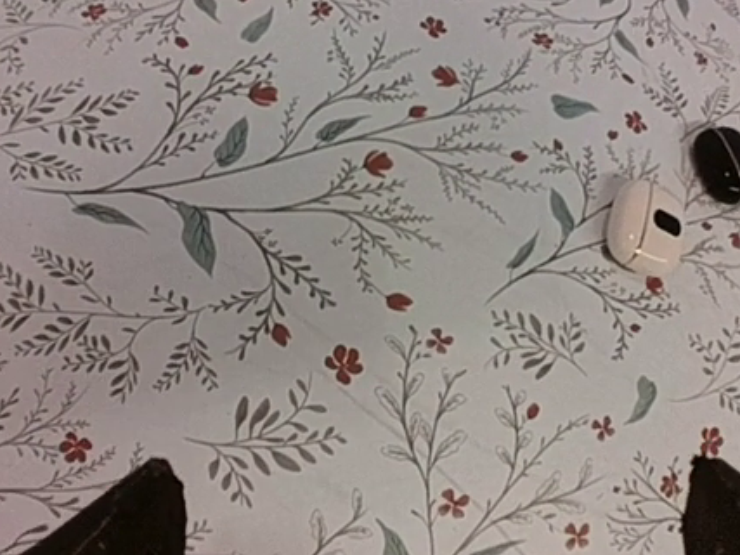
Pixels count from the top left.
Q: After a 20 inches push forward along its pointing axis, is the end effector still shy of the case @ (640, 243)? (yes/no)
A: No.
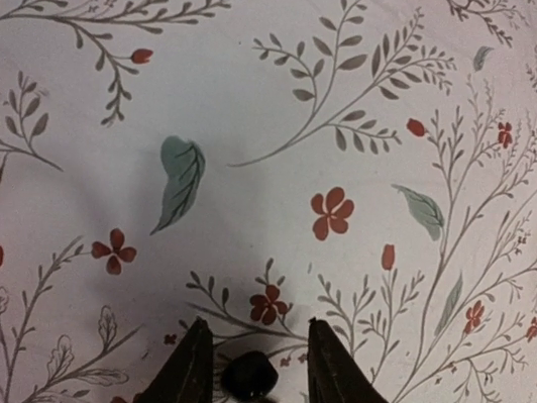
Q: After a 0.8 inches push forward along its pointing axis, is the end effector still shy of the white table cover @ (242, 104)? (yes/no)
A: Yes.
